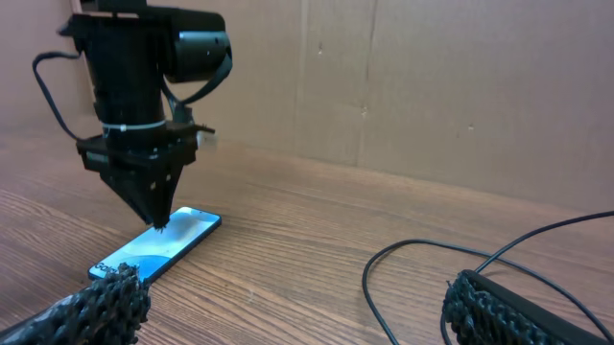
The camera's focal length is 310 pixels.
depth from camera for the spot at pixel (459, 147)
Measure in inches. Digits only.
22.3
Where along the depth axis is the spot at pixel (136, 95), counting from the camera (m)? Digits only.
0.279
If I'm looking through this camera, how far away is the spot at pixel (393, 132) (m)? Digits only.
0.604
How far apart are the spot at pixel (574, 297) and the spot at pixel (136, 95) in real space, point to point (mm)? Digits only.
498
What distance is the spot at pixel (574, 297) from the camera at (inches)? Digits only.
13.4
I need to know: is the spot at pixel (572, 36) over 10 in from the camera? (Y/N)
Y
